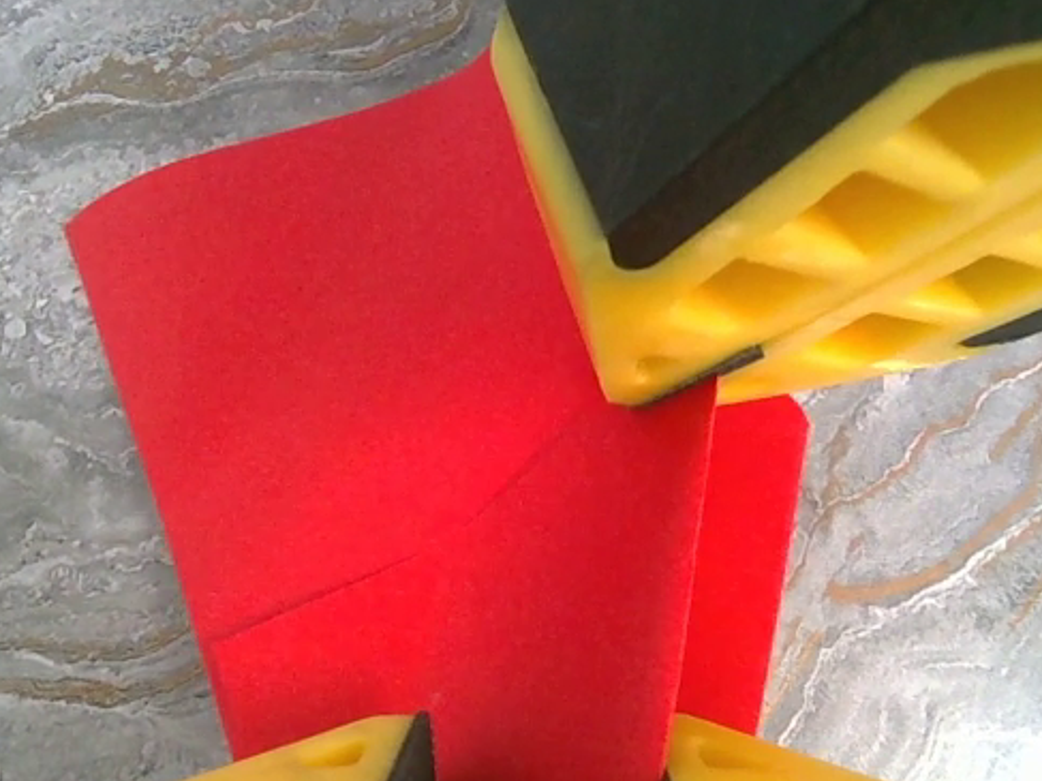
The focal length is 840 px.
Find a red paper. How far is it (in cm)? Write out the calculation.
Pixel: (414, 514)
Edge pixels: (195, 623), (802, 430)
Span in pixels = √((802 - 195)² + (623 - 430)²) = 637 px
Physical span ≈ 9.9 cm
Depth = focal length · physical span / span in pixels = 840 · 9.9 / 637 = 13.1 cm
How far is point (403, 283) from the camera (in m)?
0.142
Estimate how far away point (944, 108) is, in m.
0.051
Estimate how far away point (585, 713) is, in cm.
8.6
